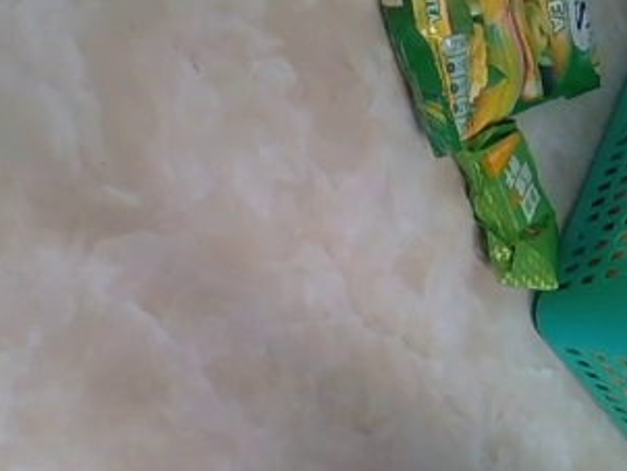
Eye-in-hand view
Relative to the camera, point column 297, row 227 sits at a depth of 0.322 m.
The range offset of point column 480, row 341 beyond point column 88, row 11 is 0.114 m.
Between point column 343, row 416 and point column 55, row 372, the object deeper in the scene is point column 343, row 416.
